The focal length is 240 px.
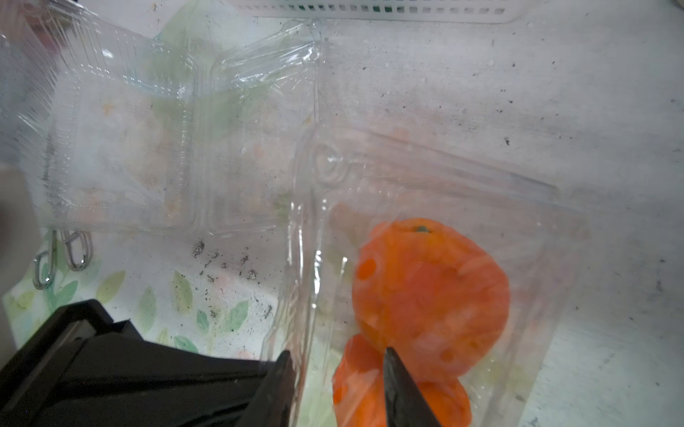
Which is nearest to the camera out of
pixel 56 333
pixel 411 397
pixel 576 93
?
pixel 411 397

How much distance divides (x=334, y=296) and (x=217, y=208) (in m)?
0.150

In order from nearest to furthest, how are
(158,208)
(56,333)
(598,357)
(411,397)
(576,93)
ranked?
(411,397)
(56,333)
(598,357)
(576,93)
(158,208)

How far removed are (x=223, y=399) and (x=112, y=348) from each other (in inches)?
1.87

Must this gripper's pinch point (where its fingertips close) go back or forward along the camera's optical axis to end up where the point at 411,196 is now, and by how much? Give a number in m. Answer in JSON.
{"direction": "forward", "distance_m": 0.107}

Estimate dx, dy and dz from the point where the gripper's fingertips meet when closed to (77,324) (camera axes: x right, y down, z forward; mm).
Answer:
(-123, -6, 18)

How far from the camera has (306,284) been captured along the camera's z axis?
217 mm

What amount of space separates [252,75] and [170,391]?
272 millimetres

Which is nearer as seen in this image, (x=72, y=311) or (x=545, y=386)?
(x=72, y=311)

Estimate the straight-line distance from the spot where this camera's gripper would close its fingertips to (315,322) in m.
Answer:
0.121

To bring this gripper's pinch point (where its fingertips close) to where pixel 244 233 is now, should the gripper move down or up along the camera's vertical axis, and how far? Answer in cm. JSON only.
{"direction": "up", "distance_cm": 3.9}

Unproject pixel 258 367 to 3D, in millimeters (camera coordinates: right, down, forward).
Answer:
(-33, 58, 103)

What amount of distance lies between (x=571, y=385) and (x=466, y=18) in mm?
269

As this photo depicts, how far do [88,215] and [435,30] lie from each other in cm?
43.9

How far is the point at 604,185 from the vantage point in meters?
0.169

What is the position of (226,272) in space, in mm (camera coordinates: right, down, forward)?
(-110, 47, 240)

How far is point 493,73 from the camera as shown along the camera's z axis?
0.197 metres

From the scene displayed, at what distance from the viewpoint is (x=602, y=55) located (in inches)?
7.04

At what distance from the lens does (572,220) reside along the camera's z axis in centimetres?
17.1

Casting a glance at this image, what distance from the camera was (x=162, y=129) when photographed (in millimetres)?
286

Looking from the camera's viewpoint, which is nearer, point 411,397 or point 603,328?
point 411,397

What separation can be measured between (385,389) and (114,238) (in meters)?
0.349

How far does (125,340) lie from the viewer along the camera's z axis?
0.319 ft

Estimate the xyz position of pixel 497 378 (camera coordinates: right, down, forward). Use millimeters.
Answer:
(116, 105, 172)

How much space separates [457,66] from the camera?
20.5cm

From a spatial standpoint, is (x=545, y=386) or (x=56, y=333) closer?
(x=56, y=333)

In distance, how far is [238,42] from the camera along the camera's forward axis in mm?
271
